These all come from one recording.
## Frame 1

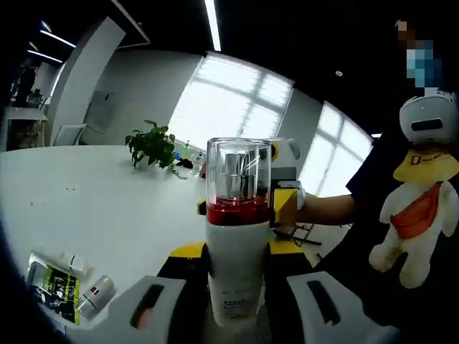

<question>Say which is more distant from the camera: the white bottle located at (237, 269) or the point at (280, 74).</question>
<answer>point at (280, 74)</answer>
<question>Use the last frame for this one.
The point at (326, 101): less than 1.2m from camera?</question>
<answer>no</answer>
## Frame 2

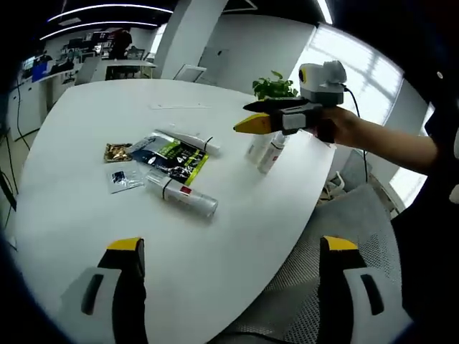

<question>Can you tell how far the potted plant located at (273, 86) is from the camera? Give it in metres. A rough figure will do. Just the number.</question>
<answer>0.9</answer>
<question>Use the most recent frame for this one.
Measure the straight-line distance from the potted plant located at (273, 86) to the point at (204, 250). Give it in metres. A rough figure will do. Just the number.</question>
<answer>1.1</answer>
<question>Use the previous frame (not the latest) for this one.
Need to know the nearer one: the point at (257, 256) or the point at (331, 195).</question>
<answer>point at (257, 256)</answer>
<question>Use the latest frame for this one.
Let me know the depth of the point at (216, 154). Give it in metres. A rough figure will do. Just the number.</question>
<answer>0.4</answer>
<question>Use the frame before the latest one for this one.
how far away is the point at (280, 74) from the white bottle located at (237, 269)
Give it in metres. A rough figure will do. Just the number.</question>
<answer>3.0</answer>
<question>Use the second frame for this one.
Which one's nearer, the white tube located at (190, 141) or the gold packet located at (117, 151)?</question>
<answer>gold packet</answer>
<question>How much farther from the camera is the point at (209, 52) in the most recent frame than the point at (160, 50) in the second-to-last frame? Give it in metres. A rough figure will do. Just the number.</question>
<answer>0.7</answer>
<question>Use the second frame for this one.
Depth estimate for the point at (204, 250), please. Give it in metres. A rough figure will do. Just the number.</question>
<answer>0.2</answer>
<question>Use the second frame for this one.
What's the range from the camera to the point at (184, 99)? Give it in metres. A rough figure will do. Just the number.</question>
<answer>0.6</answer>
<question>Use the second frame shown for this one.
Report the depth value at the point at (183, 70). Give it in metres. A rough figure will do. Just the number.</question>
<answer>1.0</answer>
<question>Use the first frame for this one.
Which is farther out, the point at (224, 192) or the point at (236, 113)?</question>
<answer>point at (236, 113)</answer>
